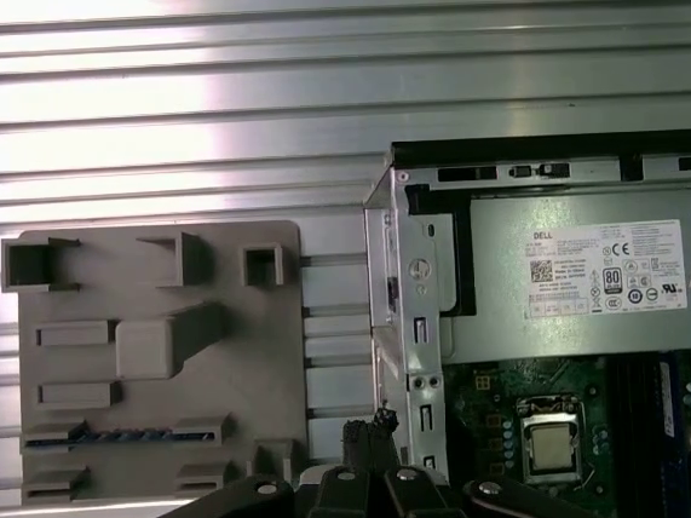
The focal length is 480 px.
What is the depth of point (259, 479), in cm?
11.3
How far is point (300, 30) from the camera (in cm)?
38.4
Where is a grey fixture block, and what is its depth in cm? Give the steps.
Pixel: (154, 347)
Endpoints: (162, 317), (175, 374)
Apparent size = √((175 - 162)² + (374 - 317)²) = 58 px
Real size ≈ 2.8 cm
Depth = focal length · real size / apparent size = 480 · 2.8 / 58 = 23.2 cm
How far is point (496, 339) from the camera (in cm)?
22.3
